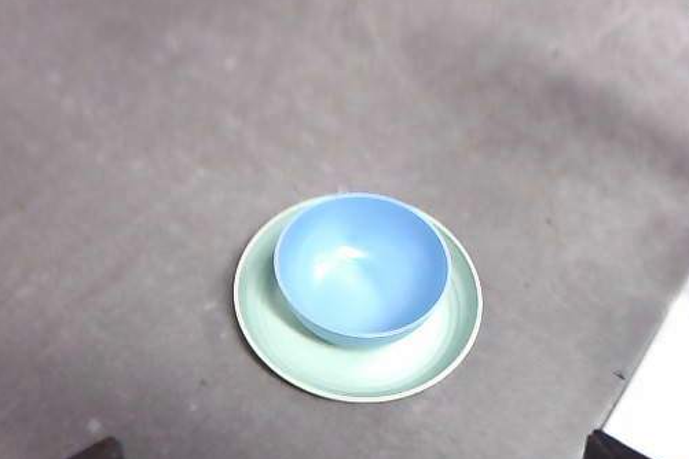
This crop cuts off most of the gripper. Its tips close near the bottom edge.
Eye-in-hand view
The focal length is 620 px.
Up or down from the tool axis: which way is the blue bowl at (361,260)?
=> down
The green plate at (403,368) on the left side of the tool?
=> no
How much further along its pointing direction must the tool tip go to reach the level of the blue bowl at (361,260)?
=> 411mm
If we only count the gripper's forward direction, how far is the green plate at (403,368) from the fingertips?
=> 333mm
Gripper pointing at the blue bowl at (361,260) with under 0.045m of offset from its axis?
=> no
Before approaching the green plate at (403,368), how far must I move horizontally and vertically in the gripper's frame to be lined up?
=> 35mm to the right, 149mm down
